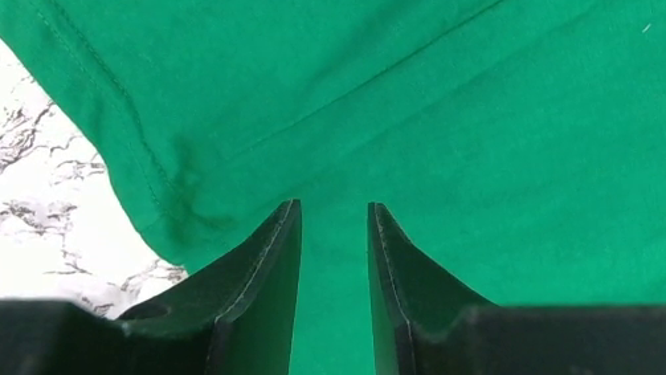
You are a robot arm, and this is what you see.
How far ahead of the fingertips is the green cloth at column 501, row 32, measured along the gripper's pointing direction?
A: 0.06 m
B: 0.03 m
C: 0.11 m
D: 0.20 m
A: 0.06 m
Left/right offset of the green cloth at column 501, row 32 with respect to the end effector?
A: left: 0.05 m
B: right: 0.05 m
B: right: 0.05 m
